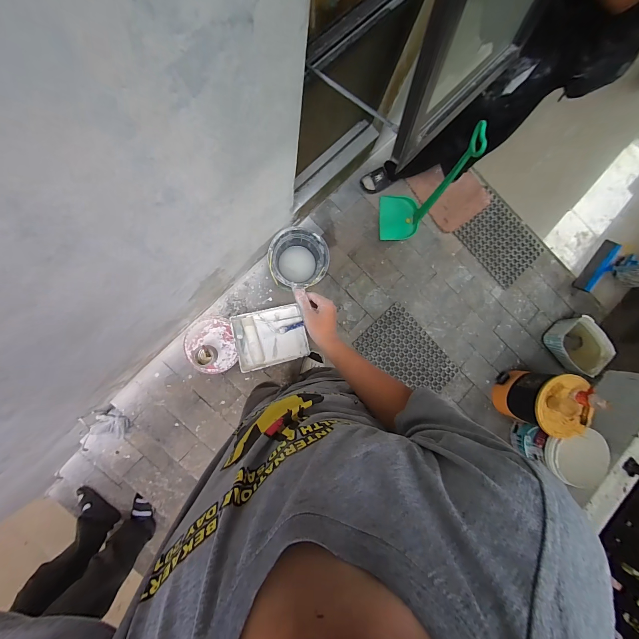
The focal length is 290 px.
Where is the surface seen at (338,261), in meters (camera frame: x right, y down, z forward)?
(0.100, -0.310, 1.543)

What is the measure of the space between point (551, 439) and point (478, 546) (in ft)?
4.97

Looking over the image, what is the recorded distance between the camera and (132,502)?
5.113ft

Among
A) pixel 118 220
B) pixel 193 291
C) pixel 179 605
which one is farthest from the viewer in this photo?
pixel 193 291

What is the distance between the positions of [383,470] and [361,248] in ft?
4.80

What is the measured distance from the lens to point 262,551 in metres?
0.20

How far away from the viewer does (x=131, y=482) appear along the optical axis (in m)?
1.49

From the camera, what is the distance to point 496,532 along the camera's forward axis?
171 mm

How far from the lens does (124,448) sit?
1466 mm

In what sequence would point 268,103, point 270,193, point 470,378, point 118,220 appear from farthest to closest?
point 470,378 > point 270,193 > point 268,103 > point 118,220

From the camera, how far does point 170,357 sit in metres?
1.41

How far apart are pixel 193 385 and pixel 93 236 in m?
1.05

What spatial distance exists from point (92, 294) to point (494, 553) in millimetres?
798

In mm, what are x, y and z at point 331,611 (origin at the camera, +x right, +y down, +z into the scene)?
(7, 162, 160)

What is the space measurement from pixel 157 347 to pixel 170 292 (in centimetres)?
44.7

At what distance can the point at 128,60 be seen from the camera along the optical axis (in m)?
0.35

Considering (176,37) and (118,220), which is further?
(118,220)

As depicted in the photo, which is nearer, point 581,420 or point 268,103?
point 268,103

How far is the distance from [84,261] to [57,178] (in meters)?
0.19

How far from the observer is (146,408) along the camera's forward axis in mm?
1398

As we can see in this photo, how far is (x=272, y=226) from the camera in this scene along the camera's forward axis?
1.21 meters

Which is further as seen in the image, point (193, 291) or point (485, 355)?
point (485, 355)

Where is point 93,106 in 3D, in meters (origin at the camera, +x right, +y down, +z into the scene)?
(-0.279, -0.262, 0.354)
